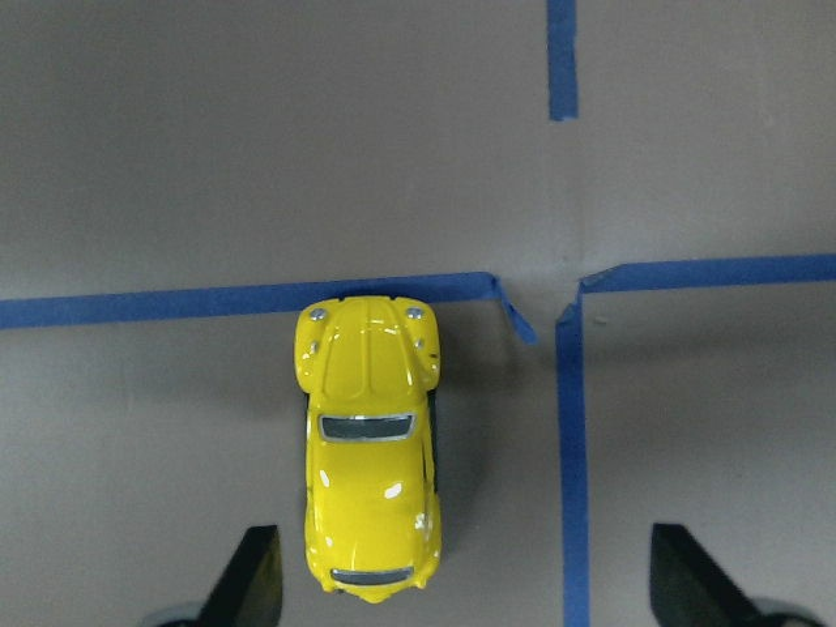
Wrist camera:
Measured along its longest side, the car is about 4 in.
The car is at a depth of 8 in.
